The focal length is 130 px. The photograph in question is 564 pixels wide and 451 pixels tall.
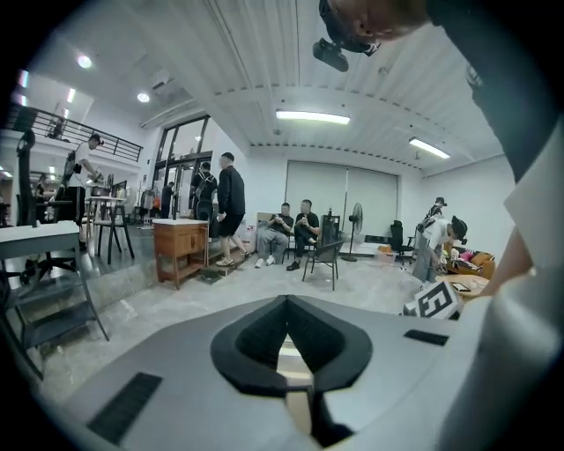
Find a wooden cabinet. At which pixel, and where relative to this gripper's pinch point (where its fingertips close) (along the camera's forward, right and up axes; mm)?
[179, 250], offset (1120, -1185, -224)

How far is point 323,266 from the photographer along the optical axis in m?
2.616

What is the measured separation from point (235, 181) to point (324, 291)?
6.325 feet

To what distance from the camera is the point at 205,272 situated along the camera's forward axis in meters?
1.561

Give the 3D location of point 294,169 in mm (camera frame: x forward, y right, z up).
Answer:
(3626, 261, 1608)

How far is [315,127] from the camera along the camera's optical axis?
2425 mm

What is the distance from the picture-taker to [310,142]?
308.2 cm

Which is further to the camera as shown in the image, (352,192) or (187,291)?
(352,192)

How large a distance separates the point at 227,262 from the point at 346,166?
12.668ft

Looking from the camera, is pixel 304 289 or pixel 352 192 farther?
pixel 352 192

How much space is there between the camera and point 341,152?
3326 mm

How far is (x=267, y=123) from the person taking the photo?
2.429 metres

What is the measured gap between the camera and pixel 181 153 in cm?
402.6

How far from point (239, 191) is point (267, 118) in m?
1.772

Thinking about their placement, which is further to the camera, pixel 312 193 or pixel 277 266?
pixel 312 193

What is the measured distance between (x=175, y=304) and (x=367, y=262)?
3.804 metres

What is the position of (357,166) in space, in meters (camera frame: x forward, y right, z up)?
(3.336, 2.041, 1.702)

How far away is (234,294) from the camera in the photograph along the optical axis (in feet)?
4.478
